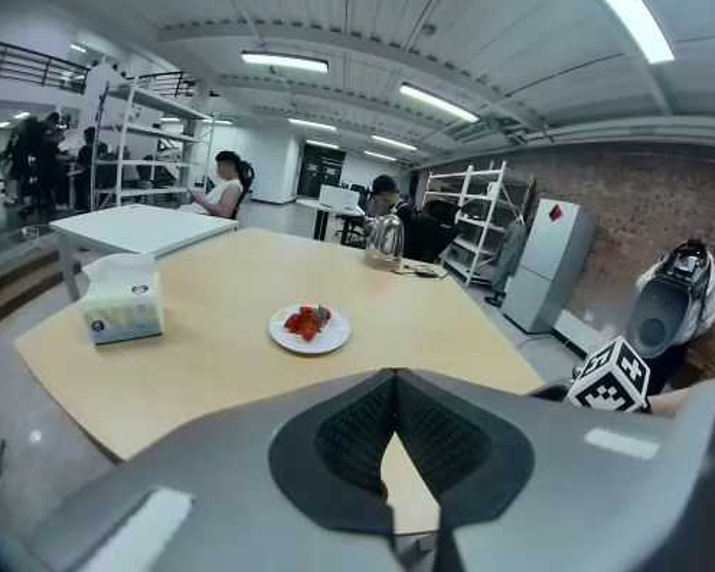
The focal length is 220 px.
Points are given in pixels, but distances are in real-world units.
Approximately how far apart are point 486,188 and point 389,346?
404.9 cm

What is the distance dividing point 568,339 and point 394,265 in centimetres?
259.2

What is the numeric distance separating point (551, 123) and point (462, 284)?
2.925m

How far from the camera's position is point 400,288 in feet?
2.285

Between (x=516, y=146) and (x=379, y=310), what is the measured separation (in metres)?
3.991

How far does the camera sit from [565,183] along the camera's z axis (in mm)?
1857

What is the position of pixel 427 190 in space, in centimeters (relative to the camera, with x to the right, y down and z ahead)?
(153.4, -213.7, 439.5)

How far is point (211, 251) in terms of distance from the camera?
26.44 inches

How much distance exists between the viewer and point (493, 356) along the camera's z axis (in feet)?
1.399

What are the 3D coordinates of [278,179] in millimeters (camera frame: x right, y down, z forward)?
(-2039, -2631, 5026)

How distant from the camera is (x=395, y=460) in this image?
0.728ft

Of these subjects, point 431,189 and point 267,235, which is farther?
point 431,189

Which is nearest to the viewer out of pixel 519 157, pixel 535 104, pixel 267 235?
pixel 267 235

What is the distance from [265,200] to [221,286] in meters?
5.617

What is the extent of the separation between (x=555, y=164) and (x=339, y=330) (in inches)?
141.48

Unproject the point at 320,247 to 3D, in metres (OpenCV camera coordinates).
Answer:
(-0.163, -0.169, 0.946)

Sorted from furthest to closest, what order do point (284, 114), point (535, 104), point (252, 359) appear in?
point (284, 114)
point (535, 104)
point (252, 359)

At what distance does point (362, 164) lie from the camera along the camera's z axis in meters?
4.508

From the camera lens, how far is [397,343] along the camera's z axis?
0.435 m

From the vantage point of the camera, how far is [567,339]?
1.834m

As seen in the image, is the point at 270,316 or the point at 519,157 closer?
the point at 270,316

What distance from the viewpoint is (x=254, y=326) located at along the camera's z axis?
0.402m

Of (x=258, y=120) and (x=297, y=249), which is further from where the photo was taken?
(x=258, y=120)
